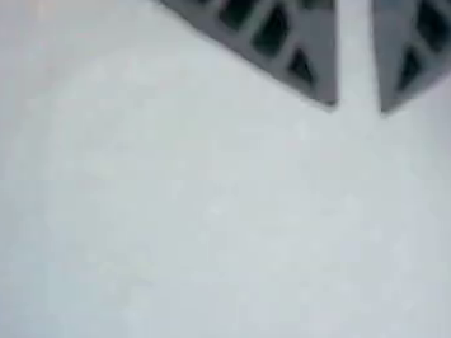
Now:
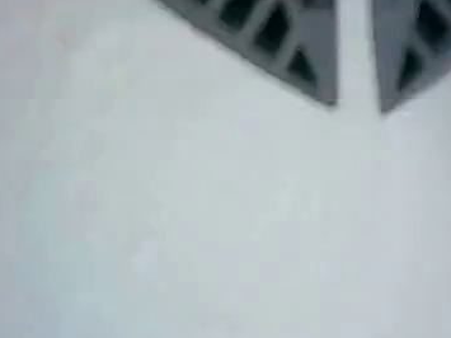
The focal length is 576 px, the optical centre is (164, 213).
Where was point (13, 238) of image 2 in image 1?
out of view
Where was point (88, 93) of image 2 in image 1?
[89, 44]
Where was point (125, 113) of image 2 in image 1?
[129, 70]
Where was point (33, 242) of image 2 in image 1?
[19, 206]
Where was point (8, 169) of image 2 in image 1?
out of view
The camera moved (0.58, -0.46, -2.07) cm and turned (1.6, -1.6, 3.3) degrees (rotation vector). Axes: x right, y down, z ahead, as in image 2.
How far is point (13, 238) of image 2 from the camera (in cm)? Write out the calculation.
In image 1: out of view, so can't triangulate
Depth by eye ≈ 19.2 cm
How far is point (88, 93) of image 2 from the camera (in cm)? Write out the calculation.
In image 1: (89, 44)
Lens distortion: small
With the camera's turn undone = (89, 44) rotated by (-1.6, 1.6, -3.3) degrees = (97, 66)
Disparity in y = 66 - 93 = -27 px
Pixels from centre = 66 - 213 = -147 px
Depth = (focal length * move down - pixels from centre * move ahead) / disparity = (576 * (-0.46) - (-147) * (-2.07)) / (-27) = (-264.96 - 304.29) / (-27) = -569.25 / (-27) = 21.1 cm
